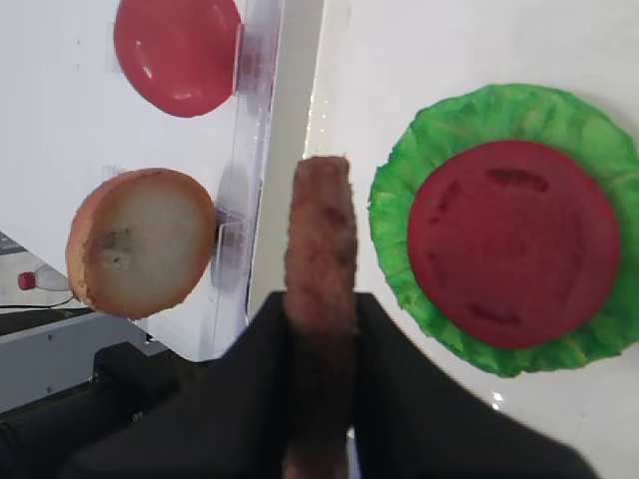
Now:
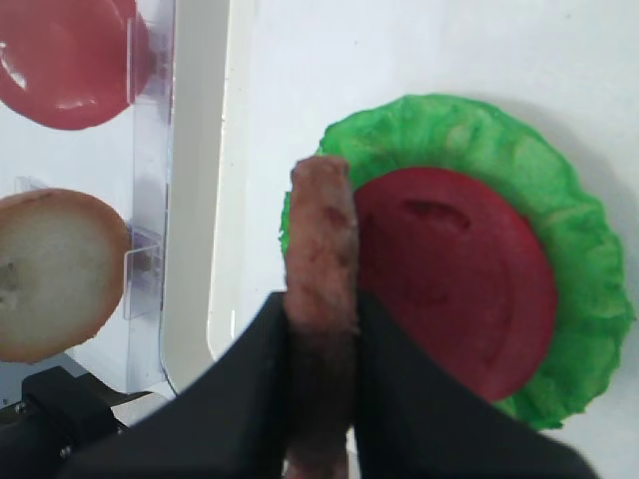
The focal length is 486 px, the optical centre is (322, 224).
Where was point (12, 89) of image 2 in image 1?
[142, 79]
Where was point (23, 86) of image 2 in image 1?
[150, 77]
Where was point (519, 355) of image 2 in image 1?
[587, 293]
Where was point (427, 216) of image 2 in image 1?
[508, 181]
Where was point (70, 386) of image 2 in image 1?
[140, 358]
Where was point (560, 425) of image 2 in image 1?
[619, 354]
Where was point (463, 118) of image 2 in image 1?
[539, 102]
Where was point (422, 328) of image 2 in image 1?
[500, 277]
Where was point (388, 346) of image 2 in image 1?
on the gripper
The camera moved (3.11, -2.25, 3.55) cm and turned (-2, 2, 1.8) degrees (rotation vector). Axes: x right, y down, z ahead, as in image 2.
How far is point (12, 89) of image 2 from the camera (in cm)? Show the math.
Same point in image 1: (142, 79)
Lens distortion: small
Without the rotation = (142, 79) rotated by (2, -2, -1.8) degrees = (115, 64)
Disparity in x = 115 - 12 = 103 px
Pixels from centre = 115 - 322 = -207 px
Depth = (focal length * move right - pixels from centre * move ahead) / disparity = (486 * 3.11 - (-207) * 3.55) / 103 = (1511.46 - (-734.85)) / 103 = 2246.31 / 103 = 21.8 cm
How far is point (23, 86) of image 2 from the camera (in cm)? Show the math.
Same point in image 1: (150, 77)
Lens distortion: small
Without the rotation = (150, 77) rotated by (2, -2, -1.8) degrees = (124, 62)
Disparity in x = 124 - 23 = 101 px
Pixels from centre = 124 - 322 = -198 px
Depth = (focal length * move right - pixels from centre * move ahead) / disparity = (486 * 3.11 - (-198) * 3.55) / 101 = (1511.46 - (-702.9)) / 101 = 2214.36 / 101 = 21.9 cm
